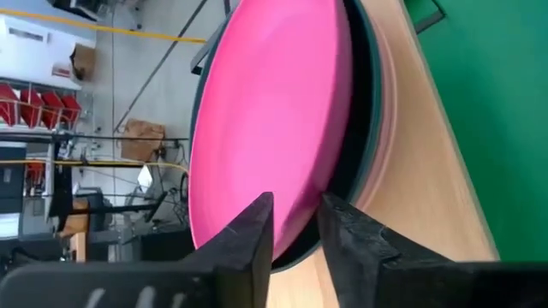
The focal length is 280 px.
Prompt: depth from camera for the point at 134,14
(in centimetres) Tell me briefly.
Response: In this image, the depth of the point at 134,14 is roughly 352.1 centimetres.

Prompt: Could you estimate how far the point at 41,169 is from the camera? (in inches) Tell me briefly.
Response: The depth of the point at 41,169 is 87.5 inches.

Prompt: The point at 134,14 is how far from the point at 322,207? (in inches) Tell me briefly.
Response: The distance of the point at 322,207 from the point at 134,14 is about 169.1 inches.

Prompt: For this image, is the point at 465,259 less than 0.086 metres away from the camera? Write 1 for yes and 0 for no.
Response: 0

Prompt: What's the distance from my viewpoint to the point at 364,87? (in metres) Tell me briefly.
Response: The camera sees the point at 364,87 at a depth of 0.134 metres.

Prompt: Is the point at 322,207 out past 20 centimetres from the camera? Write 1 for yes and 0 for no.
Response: 0

